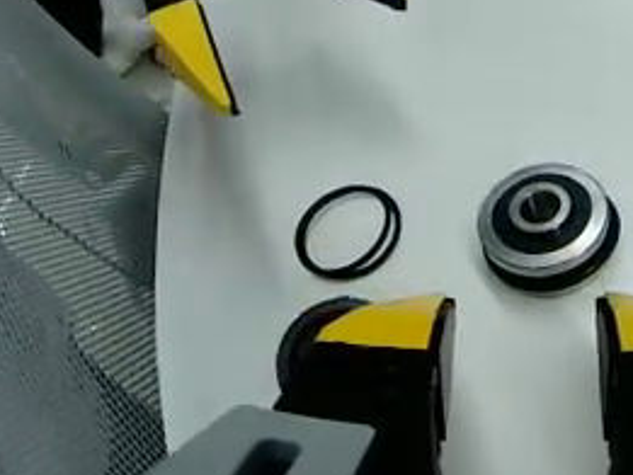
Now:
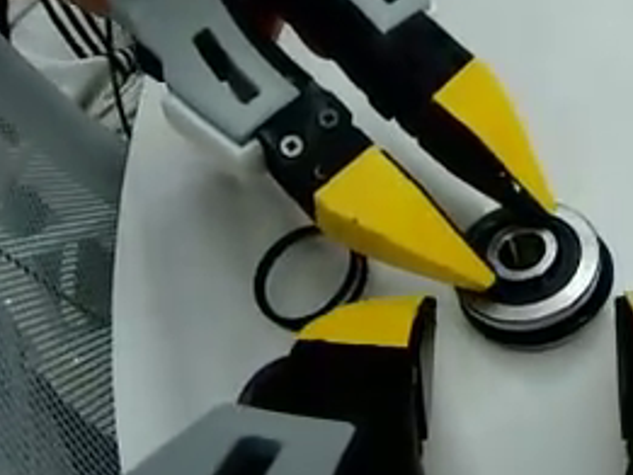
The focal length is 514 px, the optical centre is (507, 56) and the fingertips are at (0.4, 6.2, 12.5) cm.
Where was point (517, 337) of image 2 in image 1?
[531, 283]
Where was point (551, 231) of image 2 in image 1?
[566, 190]
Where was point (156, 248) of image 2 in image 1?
[199, 210]
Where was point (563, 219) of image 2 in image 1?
[577, 180]
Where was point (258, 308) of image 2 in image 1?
[298, 261]
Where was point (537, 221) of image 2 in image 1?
[554, 180]
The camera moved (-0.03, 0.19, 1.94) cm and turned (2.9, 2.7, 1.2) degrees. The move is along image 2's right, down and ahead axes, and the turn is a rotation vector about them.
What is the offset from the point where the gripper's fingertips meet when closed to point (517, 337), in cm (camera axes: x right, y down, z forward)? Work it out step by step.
Match in image 1: (531, 283)
Lens distortion: too large to triangulate
Depth ≈ 12.2 cm
Right of the camera ≈ 0.3 cm
Down from the camera ≈ 7.5 cm
Offset = (right, down, depth) − fingertips = (0.3, 7.5, 12.2) − (0.4, 6.2, 12.5) = (-0.1, 1.3, -0.3) cm
Between the fingers? maybe
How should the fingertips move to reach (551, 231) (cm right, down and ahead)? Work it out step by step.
Match in image 1: (566, 190)
Lens distortion: too large to triangulate
Depth ≈ 13.5 cm
Right of the camera ≈ 1.2 cm
Down from the camera ≈ 4.8 cm
Offset = (right, down, depth) − fingertips = (1.2, 4.8, 13.5) − (0.4, 6.2, 12.5) = (0.8, -1.4, 1.0) cm
Between the fingers? maybe
